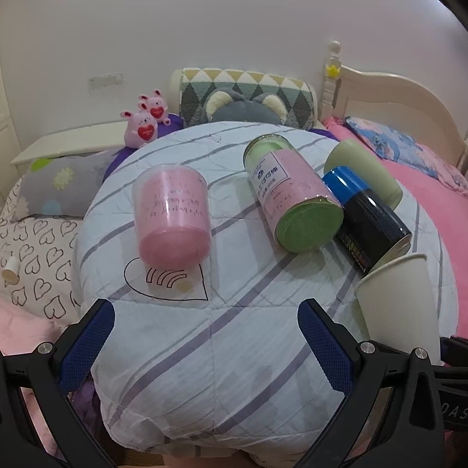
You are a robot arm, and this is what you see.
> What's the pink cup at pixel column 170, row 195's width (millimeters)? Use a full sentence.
Side to side, the width of the pink cup at pixel column 170, row 195 is about 55 millimeters.
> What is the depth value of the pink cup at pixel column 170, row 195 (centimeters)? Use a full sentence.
The distance between the lens and the pink cup at pixel column 170, row 195 is 15.9 centimeters.
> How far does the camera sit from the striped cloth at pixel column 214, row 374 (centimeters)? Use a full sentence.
The striped cloth at pixel column 214, row 374 is at a depth of 12.3 centimeters.
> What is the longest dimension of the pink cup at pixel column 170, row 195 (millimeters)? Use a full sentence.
A ruler laid along the pink cup at pixel column 170, row 195 would read about 85 millimeters.
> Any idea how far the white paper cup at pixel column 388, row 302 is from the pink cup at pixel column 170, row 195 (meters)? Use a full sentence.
The estimated distance from the pink cup at pixel column 170, row 195 to the white paper cup at pixel column 388, row 302 is 0.177 meters.
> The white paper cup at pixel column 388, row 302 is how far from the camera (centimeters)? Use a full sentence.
In camera coordinates, the white paper cup at pixel column 388, row 302 has a depth of 11.0 centimeters.
